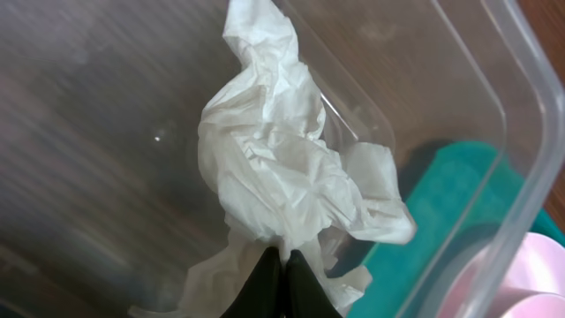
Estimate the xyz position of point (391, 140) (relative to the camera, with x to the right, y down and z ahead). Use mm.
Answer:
(74, -14, 195)

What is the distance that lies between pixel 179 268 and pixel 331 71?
144 millimetres

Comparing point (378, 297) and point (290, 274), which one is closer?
point (290, 274)

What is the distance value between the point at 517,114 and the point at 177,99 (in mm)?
273

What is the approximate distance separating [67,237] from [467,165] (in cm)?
25.9

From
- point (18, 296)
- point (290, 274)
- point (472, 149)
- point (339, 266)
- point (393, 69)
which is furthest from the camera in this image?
point (472, 149)

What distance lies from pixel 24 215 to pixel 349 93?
182 millimetres

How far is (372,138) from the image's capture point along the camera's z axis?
0.620ft

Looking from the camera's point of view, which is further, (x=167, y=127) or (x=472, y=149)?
(x=472, y=149)

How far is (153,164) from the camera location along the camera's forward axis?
146 mm

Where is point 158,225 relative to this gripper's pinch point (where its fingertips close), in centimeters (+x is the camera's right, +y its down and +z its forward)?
(-6.3, 0.0, 5.1)

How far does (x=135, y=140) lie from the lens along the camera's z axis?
14.3 centimetres

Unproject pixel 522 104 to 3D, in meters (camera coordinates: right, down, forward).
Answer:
(0.206, -0.048, 0.245)

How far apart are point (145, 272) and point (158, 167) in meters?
0.05

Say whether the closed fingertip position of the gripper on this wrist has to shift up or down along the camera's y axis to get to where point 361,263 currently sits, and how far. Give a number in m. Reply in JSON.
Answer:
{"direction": "down", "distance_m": 0.032}

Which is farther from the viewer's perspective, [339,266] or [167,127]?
[339,266]

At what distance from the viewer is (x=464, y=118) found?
0.22 meters

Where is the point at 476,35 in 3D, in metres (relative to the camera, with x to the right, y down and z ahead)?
(0.153, -0.098, 0.225)

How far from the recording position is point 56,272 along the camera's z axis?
0.434ft

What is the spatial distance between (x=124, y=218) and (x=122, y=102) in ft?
0.19

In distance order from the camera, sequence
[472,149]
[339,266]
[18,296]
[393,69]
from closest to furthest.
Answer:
[18,296], [339,266], [393,69], [472,149]

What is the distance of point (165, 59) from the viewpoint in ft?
0.48

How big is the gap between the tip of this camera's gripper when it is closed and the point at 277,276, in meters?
0.02

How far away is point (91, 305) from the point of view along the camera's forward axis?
0.448 ft

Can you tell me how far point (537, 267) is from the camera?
22.6 cm

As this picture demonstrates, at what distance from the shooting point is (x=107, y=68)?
0.14 metres

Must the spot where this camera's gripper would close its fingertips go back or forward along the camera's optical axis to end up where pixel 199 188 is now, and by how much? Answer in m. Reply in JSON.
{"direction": "forward", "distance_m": 0.058}
